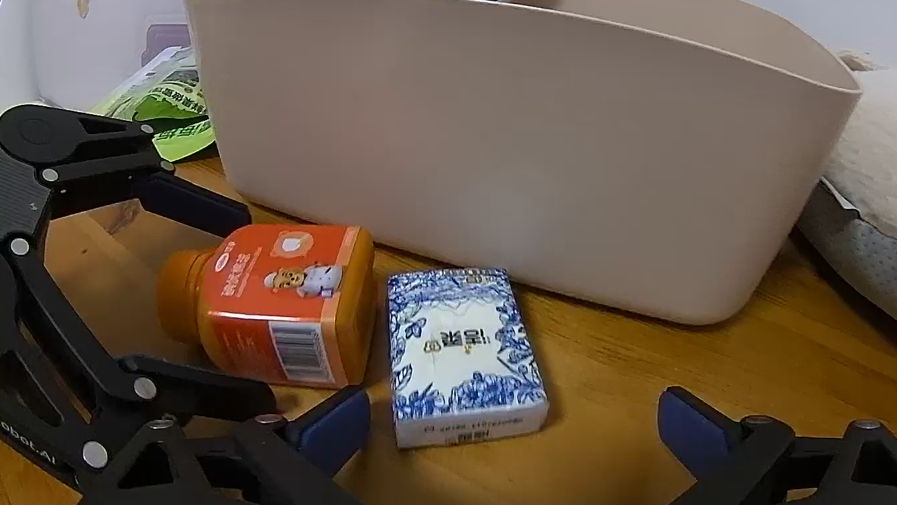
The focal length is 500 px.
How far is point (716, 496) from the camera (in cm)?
6.6
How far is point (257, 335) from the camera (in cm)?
14.1
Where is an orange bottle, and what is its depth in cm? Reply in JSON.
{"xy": [281, 305], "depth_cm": 14.3}
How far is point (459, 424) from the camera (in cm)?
14.5
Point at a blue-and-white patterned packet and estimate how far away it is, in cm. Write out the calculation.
Pixel: (465, 380)
Edges: (391, 361), (532, 349)
Apparent size = √((532 - 391)² + (361 - 349)²) = 142 px
Real size ≈ 4.6 cm
Depth = focal length · real size / apparent size = 500 · 4.6 / 142 = 16.2 cm
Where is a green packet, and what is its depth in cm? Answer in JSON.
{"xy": [163, 93], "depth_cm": 27.8}
